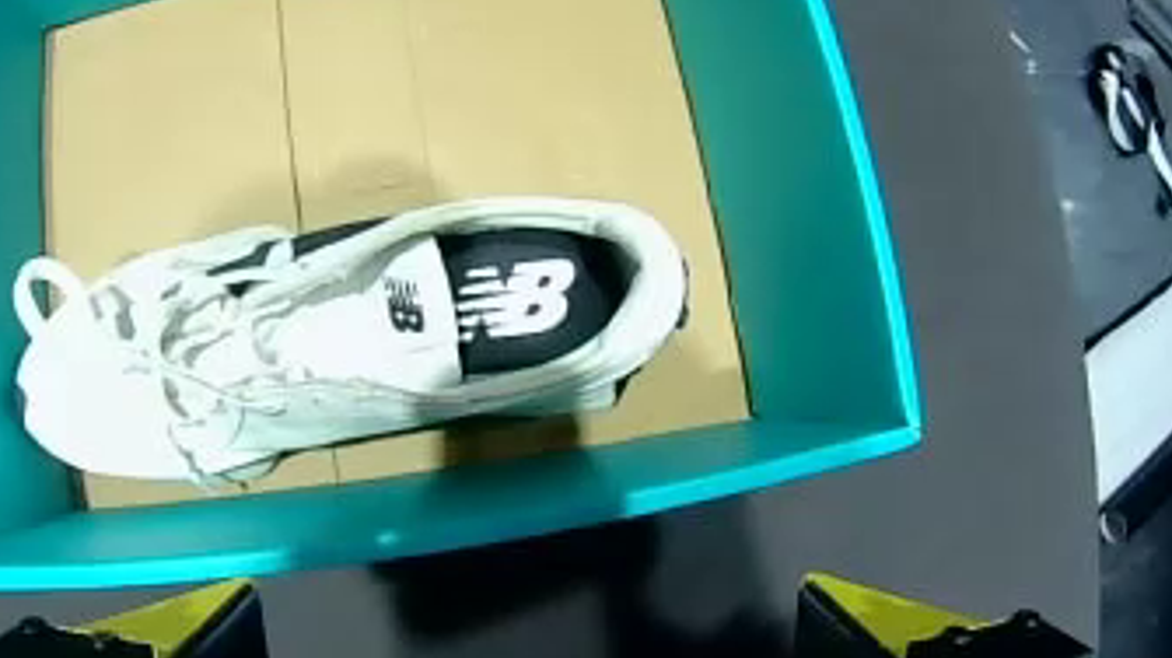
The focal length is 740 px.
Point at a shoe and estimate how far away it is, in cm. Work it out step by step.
Location: (215, 358)
Edges: (338, 234), (367, 435)
Apparent size = √((367 − 338)² + (435 − 234)²) = 203 px
True size ≈ 7.3 cm
Depth = focal length × true size / apparent size = 740 × 7.3 / 203 = 26.6 cm
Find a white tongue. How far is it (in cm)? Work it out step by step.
Location: (386, 334)
Edges: (352, 287), (410, 386)
Apparent size = √((410 − 352)² + (386 − 287)²) = 115 px
True size ≈ 4.2 cm
Depth = focal length × true size / apparent size = 740 × 4.2 / 115 = 27.0 cm
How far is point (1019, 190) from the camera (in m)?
0.417
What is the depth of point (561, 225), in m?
0.273
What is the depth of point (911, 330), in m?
0.394
